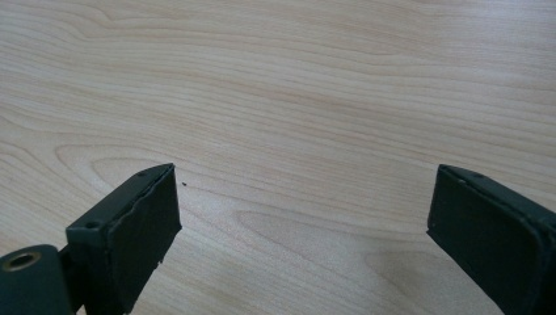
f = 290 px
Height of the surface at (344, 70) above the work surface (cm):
0
